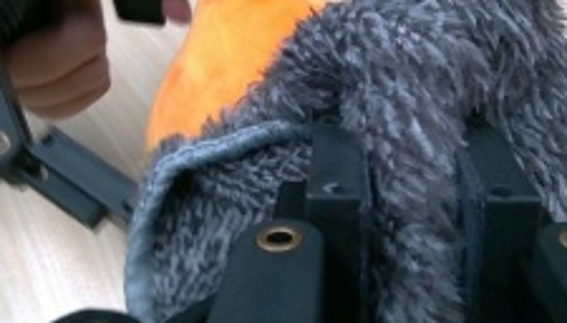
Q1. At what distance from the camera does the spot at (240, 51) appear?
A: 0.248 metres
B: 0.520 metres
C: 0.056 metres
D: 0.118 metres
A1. D

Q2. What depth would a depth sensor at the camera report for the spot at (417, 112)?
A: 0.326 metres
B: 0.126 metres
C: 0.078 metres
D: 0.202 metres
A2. C

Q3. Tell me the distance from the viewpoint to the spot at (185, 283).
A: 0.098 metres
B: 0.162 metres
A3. A

